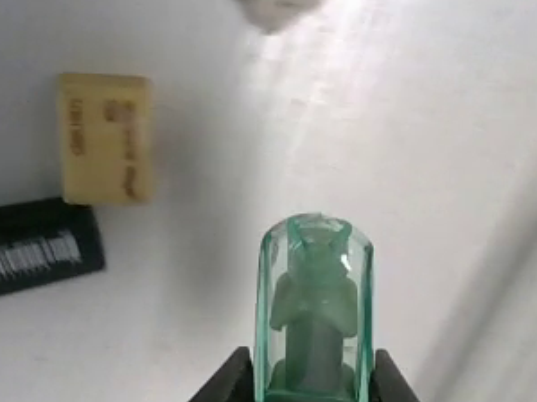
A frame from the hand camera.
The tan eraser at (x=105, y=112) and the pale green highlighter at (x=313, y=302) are 3 in apart.
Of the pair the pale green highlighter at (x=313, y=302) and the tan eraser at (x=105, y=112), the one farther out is the tan eraser.
